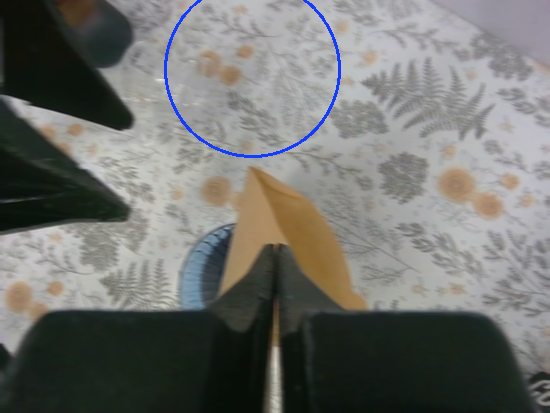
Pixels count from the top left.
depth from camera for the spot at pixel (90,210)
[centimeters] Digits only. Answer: 18.0
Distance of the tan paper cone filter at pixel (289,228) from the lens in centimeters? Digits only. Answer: 20.2
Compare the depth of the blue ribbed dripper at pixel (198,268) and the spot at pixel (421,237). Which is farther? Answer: spot at pixel (421,237)
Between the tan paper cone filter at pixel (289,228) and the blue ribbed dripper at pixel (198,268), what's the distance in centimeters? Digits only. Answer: 9.1
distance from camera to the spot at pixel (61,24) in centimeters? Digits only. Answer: 18.9
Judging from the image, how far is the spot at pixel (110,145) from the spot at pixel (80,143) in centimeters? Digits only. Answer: 4.8
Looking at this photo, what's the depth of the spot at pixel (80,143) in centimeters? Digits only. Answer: 47.3
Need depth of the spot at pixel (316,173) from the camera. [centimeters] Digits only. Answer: 41.5
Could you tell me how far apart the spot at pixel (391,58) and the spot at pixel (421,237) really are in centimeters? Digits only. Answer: 22.9
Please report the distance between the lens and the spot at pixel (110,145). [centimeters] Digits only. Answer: 46.5
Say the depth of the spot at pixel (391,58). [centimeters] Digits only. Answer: 42.5
